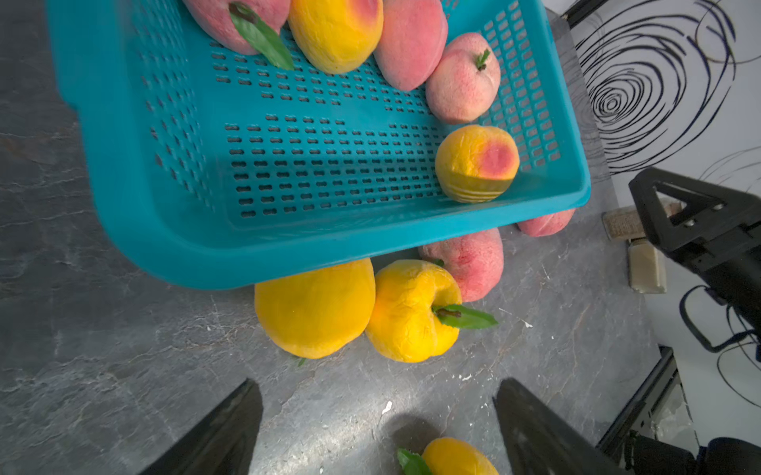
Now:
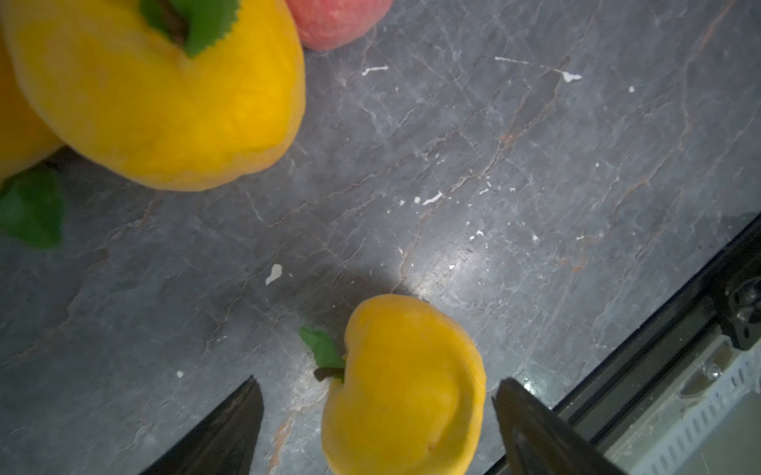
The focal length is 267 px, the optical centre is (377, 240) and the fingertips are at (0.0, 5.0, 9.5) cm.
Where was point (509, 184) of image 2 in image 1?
[501, 377]
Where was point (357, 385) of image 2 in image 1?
out of view
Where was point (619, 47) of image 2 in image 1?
[547, 315]
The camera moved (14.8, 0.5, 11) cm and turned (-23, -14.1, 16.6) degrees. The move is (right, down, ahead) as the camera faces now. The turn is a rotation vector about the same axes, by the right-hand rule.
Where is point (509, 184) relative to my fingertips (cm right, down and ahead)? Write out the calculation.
In image 1: (501, 377)
Lens distortion: small
Without the rotation = (501, 377) rotated by (23, 14.1, -16.6) degrees = (598, 220)
Disparity in x = 598 - 509 = 89 px
Pixels from centre = 598 - 377 = 221 px
Depth = (focal length · move right - pixels from centre · move ahead) / disparity = (267 · 14.8 - 221 · 11) / 89 = (3951.6 - 2431) / 89 = 1520.6 / 89 = 17.1 cm
Right of the camera ≈ 8.5 cm
Down from the camera ≈ -3.4 cm
From the fingertips = (right, down, depth) - fingertips = (8.5, -3.4, 17.1) - (0.0, 5.0, 9.5) = (8.5, -8.4, 7.6) cm
Would closing now pinch that exact spot? no
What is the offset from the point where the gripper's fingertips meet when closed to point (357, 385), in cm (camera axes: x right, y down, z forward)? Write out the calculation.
In image 1: out of view, so can't triangulate
Depth ≈ 9.9 cm
Right of the camera ≈ -0.8 cm
Down from the camera ≈ 5.1 cm
From the fingertips = (right, down, depth) - fingertips = (-0.8, 5.1, 9.9) - (0.0, 5.0, 9.5) = (-0.8, 0.1, 0.4) cm
Would closing now pinch that exact spot? yes
